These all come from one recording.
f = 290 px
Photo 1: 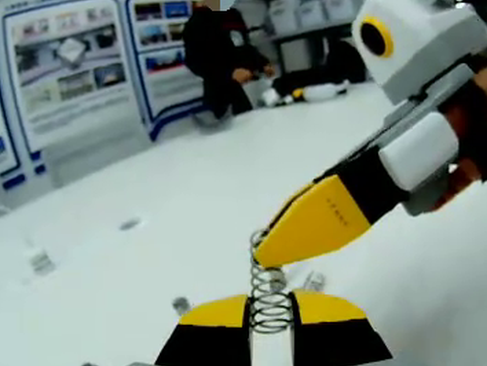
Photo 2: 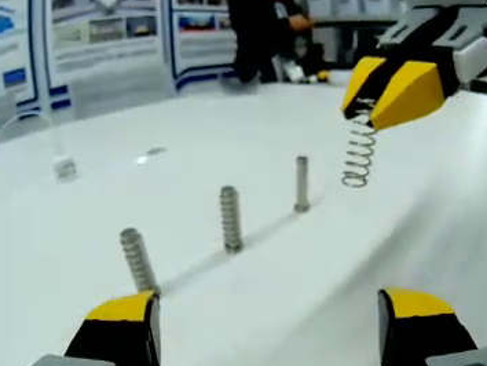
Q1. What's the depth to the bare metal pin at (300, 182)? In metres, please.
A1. About 0.286 m.

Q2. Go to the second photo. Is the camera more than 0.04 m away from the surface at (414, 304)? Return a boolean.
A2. True

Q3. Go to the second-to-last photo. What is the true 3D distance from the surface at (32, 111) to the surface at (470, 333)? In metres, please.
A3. Roughly 2.252 m in a straight line.

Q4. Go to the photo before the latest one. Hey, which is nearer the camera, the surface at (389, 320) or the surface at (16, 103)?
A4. Closer: the surface at (389, 320)

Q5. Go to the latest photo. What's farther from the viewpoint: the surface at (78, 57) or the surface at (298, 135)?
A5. That would be the surface at (78, 57).

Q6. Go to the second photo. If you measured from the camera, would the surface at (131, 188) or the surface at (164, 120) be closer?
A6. It looks like the surface at (131, 188) is nearer.

